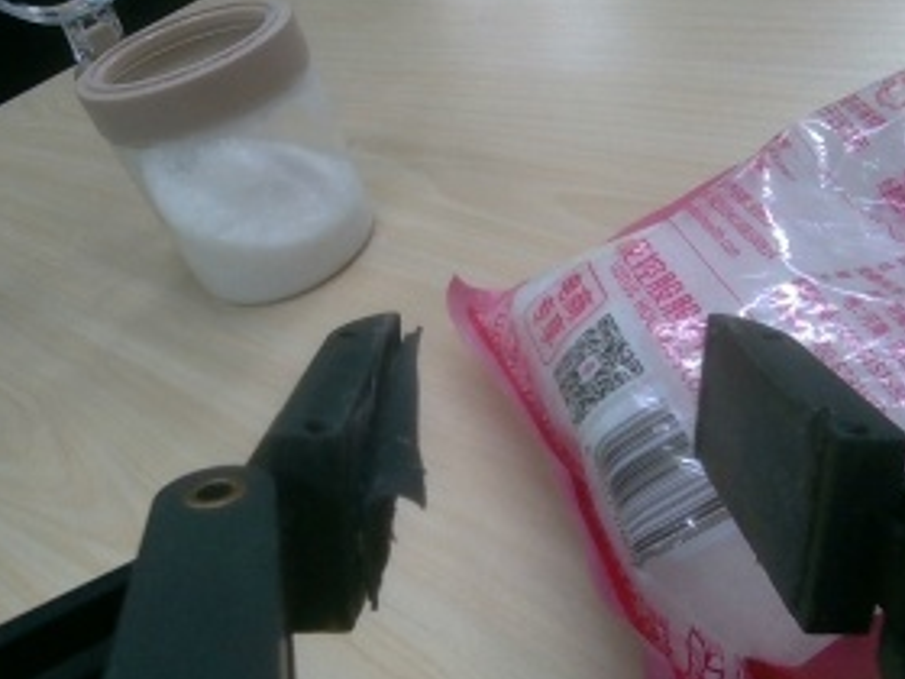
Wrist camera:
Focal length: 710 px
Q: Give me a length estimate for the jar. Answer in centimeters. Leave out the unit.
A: 11.5
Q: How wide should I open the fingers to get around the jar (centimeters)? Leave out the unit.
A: 7.1
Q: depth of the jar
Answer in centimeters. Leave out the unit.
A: 22.5
